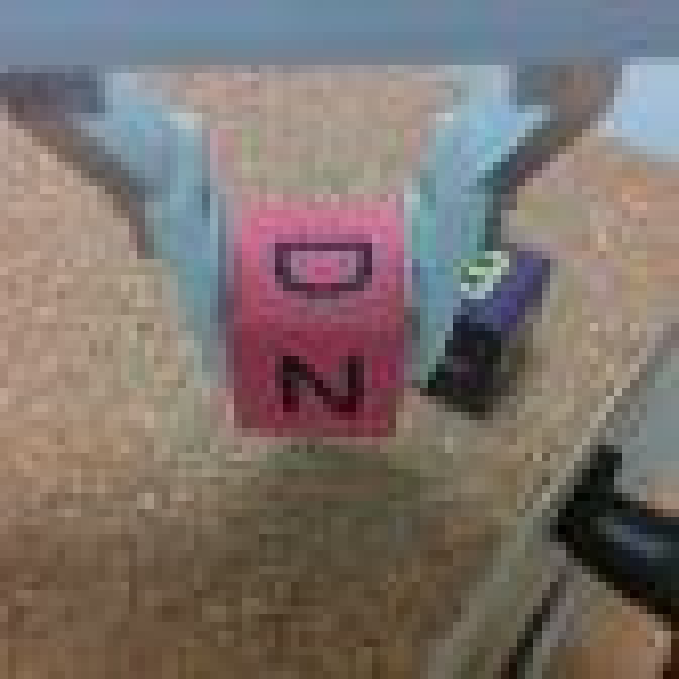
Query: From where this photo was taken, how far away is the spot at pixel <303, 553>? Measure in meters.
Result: About 0.211 meters from the camera.
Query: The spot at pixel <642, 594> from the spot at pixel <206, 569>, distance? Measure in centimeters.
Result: About 15.6 centimeters apart.
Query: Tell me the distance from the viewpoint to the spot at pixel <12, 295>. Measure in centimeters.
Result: The camera is 26.8 centimeters from the spot at pixel <12, 295>.
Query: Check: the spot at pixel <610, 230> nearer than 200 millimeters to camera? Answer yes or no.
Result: No.
